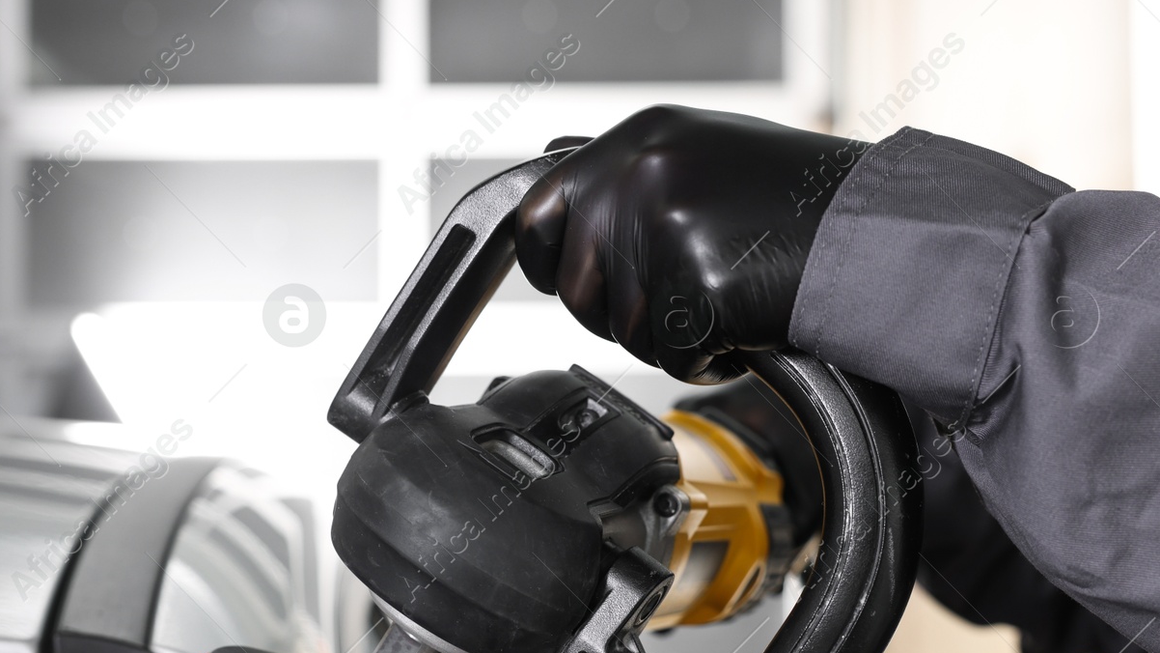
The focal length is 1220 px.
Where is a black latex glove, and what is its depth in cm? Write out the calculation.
Pixel: (681, 233)
Edges: (527, 272), (867, 146)
Span in the image = √((867 - 527)² + (272 - 146)²) = 363 px
True span ≈ 14.2 cm
Depth = focal length × true span / span in the image = 1220 × 14.2 / 363 = 47.7 cm
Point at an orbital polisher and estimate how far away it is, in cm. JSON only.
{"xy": [538, 596], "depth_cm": 43.7}
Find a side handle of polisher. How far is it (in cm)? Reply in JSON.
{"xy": [634, 581], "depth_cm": 46.0}
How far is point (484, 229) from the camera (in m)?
0.496
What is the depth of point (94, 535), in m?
0.626
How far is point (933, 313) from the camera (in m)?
0.480
